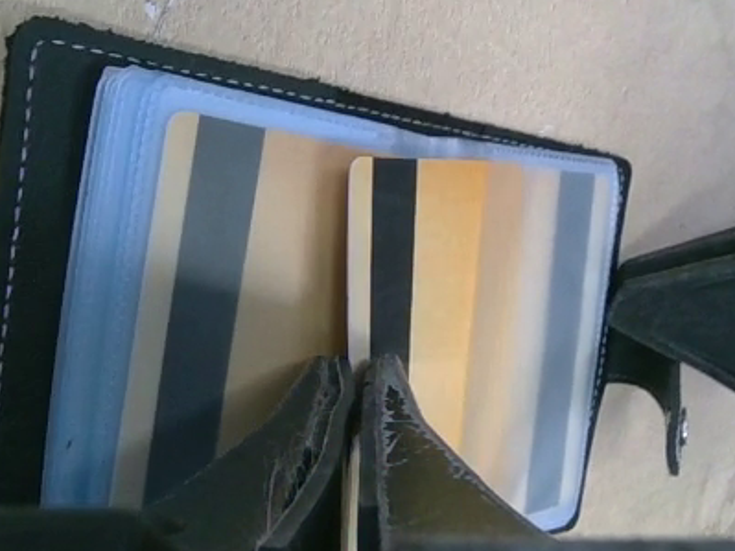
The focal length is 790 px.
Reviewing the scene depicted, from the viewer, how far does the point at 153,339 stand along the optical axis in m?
0.133

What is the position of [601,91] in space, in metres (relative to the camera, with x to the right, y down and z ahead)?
(0.062, -0.048, 0.204)

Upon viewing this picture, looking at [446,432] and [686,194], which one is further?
[686,194]

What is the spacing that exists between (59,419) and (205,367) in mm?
25

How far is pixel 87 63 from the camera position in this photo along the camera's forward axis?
0.399 ft

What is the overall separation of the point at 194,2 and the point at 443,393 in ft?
0.300

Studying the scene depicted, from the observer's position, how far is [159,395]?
135 mm

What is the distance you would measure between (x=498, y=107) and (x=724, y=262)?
6.7 centimetres

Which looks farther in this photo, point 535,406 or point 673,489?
point 673,489

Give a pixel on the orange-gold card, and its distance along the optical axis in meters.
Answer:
(446, 253), 0.164 meters

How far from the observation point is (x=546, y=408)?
195 millimetres

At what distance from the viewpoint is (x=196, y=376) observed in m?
0.139

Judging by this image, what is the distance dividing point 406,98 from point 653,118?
0.091m

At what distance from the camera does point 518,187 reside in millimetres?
177

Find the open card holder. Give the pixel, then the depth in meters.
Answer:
[23, 161], 0.119 meters

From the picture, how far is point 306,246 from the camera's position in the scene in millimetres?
149

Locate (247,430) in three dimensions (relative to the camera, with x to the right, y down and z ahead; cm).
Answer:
(-2.2, 2.8, 14.7)

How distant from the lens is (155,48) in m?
0.130

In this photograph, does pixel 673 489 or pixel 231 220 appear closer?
pixel 231 220
